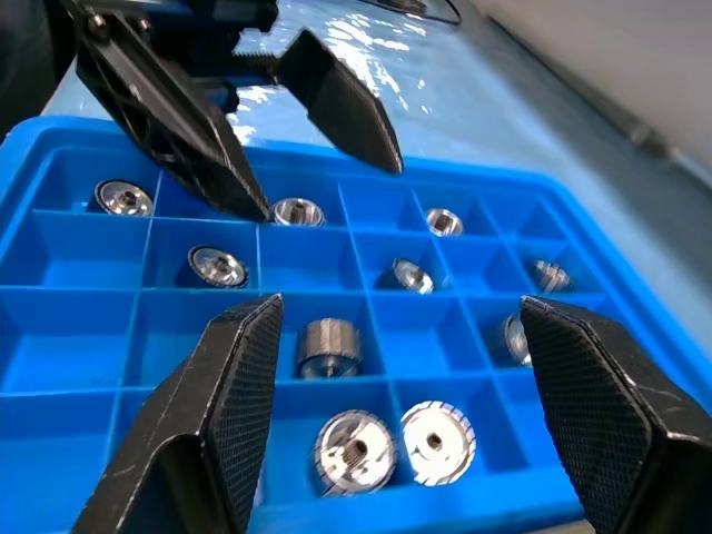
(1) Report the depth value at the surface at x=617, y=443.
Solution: The camera is 2.6 in from the surface at x=617, y=443.
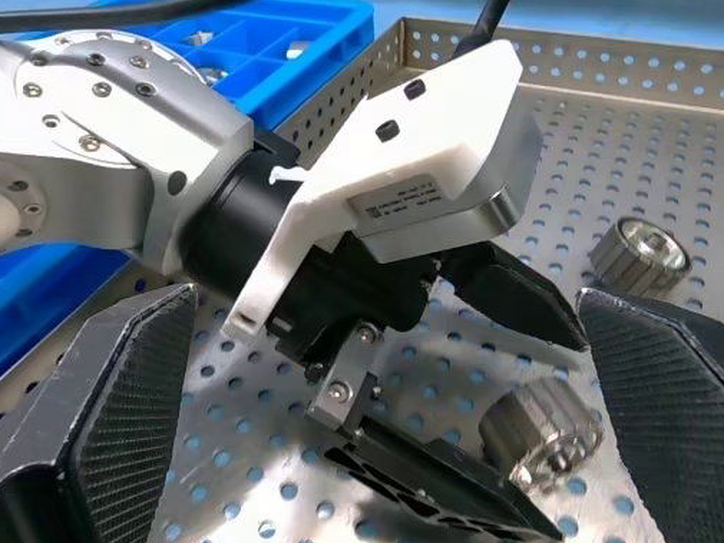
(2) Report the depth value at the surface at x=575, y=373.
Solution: The camera is 9.0 in from the surface at x=575, y=373.
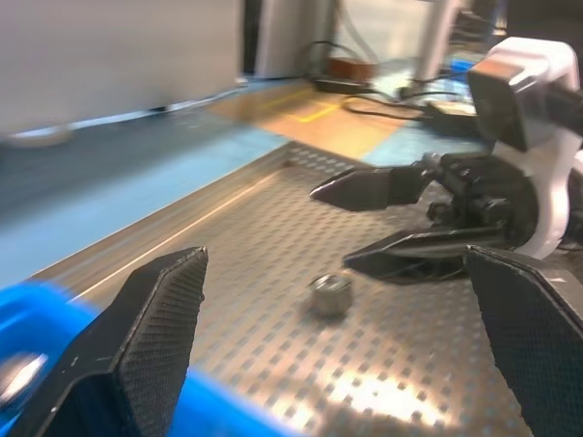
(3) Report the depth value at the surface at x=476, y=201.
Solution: The camera is 7.8 in from the surface at x=476, y=201.
